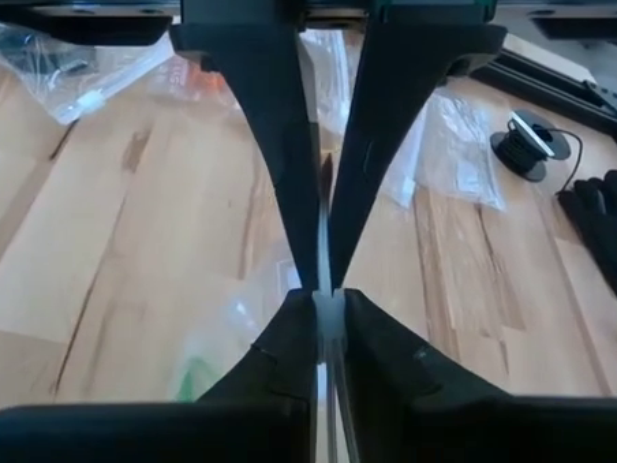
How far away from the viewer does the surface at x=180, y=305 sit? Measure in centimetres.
Maybe 23.7 centimetres.

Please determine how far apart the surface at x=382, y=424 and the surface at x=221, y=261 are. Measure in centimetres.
Around 20.3 centimetres.

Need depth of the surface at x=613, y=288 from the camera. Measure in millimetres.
401 millimetres, roughly.

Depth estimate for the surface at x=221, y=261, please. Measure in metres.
I'd say 0.263 metres.

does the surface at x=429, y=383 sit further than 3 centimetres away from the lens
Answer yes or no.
Yes.

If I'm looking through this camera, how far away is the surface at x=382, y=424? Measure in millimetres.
Looks like 70 millimetres.

